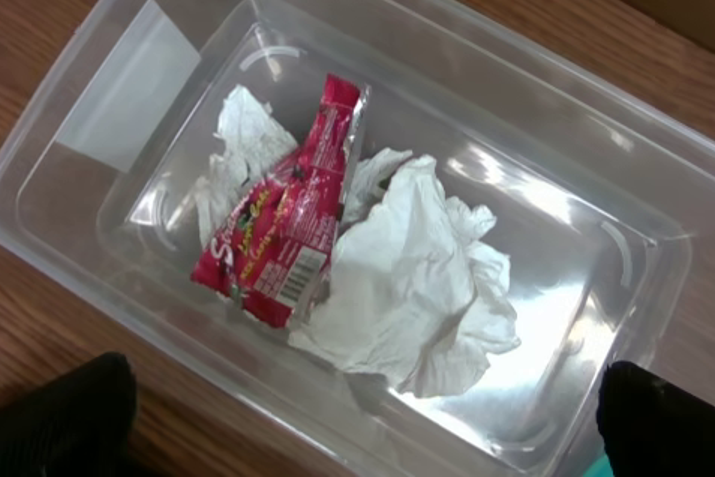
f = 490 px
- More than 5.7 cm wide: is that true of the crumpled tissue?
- yes
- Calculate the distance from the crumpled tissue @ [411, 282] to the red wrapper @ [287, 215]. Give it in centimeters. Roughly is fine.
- 8 cm
